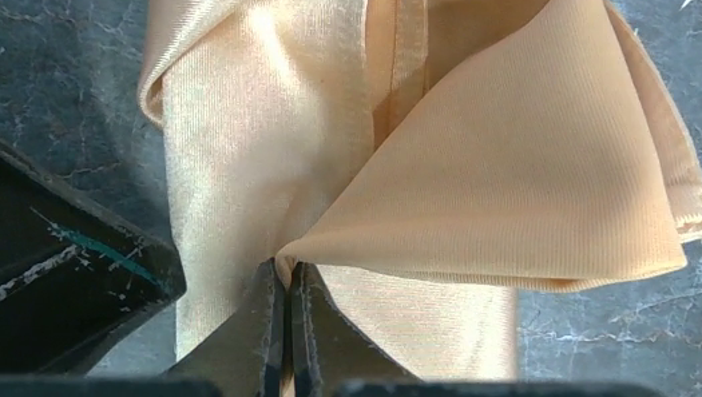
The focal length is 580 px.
Estimate the distance from the camera to point (75, 273). (Unit: cm) -> 11.8 centimeters
Given 30 centimeters, is point (111, 137) nearer the camera than that? -> Yes
Point (170, 119) closer than 6 centimeters to the lens? -> No
Camera-to-point (171, 257) range? (Unit: cm) -> 14.5 centimeters
Which would the camera see as farther away: point (421, 288) or point (542, 68)? -> Point (421, 288)
Is the camera more than 8.4 centimeters away from point (440, 55)? -> Yes
